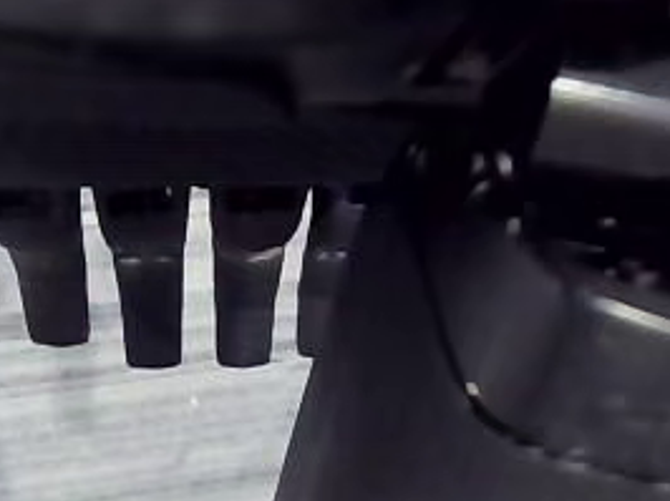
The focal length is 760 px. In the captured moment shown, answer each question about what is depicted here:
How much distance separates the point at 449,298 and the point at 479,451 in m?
0.012

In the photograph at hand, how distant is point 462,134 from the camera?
63 mm

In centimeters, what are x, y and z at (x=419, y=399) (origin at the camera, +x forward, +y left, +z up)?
(6.1, -0.7, -1.2)

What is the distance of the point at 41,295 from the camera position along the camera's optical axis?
0.139 meters

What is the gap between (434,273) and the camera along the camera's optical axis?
61 millimetres

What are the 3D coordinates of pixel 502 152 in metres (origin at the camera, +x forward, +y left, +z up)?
(0.060, -0.012, 0.007)

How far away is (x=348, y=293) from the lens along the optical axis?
7.1 cm

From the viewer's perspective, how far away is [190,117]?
0.065m

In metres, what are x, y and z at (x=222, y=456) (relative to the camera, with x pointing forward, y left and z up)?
(0.608, 0.092, -0.169)

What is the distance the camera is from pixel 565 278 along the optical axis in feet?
0.179

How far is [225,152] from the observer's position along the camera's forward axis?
0.238ft

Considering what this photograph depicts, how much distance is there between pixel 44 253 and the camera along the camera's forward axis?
4.78 inches

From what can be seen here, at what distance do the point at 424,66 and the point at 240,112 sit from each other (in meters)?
0.015

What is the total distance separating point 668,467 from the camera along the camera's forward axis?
0.184ft

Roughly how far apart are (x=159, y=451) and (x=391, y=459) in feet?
1.884

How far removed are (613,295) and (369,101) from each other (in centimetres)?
2.3
